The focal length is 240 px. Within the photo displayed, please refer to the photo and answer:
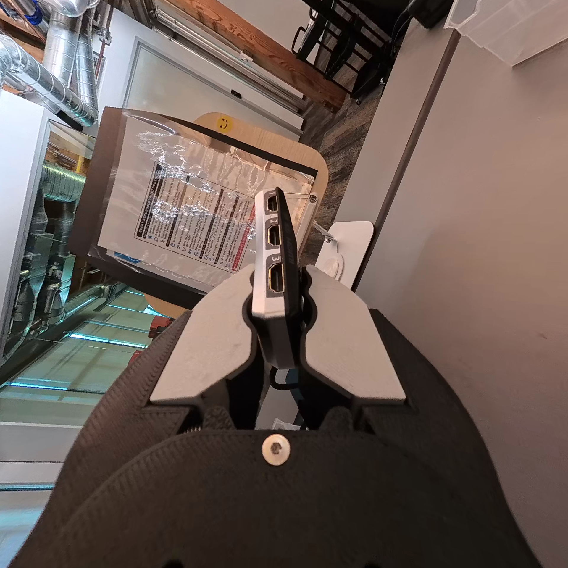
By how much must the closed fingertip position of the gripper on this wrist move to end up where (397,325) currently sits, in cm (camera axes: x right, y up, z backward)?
(15.7, -6.7, -18.3)

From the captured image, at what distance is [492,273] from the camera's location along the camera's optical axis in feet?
0.799

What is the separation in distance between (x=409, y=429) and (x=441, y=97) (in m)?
0.506

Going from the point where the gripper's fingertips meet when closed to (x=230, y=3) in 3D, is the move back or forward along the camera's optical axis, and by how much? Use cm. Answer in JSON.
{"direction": "forward", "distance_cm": 345.7}

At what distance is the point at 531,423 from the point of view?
18.9 cm

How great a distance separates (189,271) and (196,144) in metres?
0.198

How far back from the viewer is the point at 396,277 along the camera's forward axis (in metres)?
0.355

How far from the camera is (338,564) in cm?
3.7

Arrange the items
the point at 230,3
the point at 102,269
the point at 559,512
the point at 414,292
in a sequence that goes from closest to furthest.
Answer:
the point at 559,512, the point at 414,292, the point at 102,269, the point at 230,3

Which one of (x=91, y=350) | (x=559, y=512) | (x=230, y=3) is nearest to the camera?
(x=559, y=512)

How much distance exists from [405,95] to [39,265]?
404.3cm

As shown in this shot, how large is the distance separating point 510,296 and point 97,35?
15.083 ft

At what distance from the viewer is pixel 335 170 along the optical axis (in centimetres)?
235.5

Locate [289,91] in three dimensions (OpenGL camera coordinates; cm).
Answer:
(9.8, 328.2, -406.4)

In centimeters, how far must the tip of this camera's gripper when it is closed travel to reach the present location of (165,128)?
36.4

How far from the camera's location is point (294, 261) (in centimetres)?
10.7

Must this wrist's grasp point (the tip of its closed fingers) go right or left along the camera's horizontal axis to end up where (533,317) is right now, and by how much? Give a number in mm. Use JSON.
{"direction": "right", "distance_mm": 216}

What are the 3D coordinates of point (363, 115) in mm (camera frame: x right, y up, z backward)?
(711, 1499, -2124)

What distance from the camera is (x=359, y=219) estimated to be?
0.485m

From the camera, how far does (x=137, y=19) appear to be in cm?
317.3

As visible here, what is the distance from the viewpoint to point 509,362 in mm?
212

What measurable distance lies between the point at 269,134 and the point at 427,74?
31.2cm

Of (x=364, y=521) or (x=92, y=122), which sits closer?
(x=364, y=521)

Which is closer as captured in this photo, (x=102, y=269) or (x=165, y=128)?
(x=165, y=128)

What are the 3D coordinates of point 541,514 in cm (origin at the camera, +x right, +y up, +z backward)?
(18.6, -16.6, -17.2)

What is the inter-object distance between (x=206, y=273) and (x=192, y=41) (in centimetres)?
495.1

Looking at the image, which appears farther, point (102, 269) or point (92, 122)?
point (92, 122)
